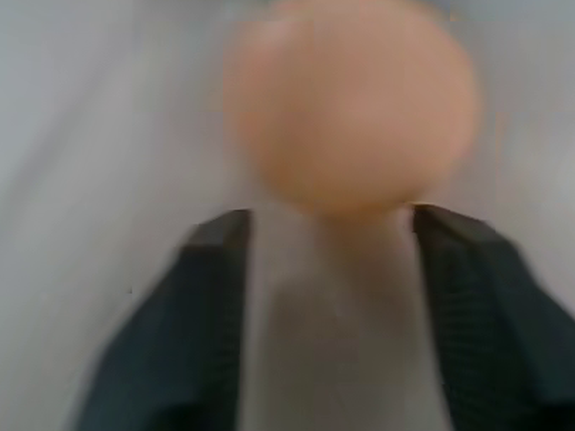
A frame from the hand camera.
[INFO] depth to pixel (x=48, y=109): 14.1 centimetres
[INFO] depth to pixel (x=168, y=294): 7.3 centimetres
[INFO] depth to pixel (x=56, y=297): 11.4 centimetres
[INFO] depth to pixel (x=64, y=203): 12.5 centimetres
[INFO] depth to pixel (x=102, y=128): 13.6 centimetres
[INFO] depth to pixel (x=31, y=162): 13.2 centimetres
